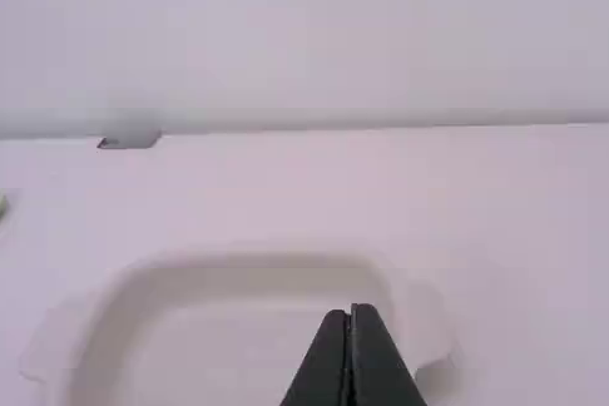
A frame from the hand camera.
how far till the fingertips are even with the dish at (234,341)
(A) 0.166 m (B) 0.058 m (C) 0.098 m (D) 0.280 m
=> (A)
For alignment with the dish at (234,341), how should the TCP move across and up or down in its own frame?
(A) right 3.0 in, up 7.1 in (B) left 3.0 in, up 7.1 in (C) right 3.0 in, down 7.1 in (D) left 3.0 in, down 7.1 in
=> (D)
